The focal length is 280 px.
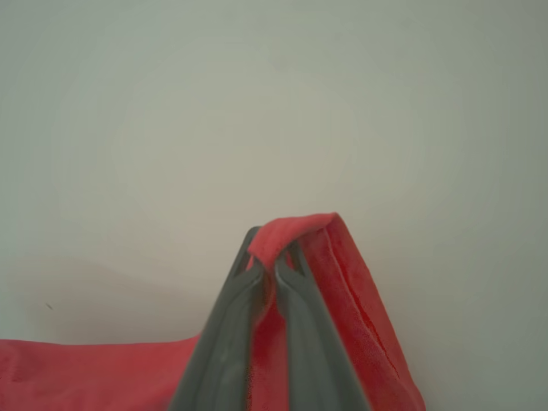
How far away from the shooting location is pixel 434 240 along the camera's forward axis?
22.7 centimetres

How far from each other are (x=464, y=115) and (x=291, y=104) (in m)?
0.148

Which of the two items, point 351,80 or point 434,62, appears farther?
point 351,80

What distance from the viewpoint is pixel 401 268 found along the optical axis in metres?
0.240

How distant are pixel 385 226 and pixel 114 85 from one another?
1.026 feet

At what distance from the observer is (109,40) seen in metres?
0.302

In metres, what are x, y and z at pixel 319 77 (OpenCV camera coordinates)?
(0.042, -0.118, 0.269)

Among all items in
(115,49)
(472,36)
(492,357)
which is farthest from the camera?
(115,49)

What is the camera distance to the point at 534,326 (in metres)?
0.233

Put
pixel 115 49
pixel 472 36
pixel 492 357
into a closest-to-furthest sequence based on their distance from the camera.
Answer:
pixel 472 36 → pixel 492 357 → pixel 115 49

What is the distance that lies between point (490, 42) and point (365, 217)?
0.147 m

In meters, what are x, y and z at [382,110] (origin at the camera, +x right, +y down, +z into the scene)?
(0.087, -0.076, 0.227)

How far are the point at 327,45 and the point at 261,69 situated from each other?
65 millimetres

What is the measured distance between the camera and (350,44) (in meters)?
0.255

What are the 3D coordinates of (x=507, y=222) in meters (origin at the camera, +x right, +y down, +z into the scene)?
(0.184, 0.013, 0.212)

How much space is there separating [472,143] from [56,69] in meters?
0.416

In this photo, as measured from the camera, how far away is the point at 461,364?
260 mm

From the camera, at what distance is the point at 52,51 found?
31.6cm

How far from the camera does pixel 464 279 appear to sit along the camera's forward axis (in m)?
0.232

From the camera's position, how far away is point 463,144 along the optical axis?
201mm

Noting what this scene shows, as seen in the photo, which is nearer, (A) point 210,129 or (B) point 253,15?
(B) point 253,15

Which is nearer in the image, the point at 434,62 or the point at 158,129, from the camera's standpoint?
the point at 434,62

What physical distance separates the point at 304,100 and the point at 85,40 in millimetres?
240
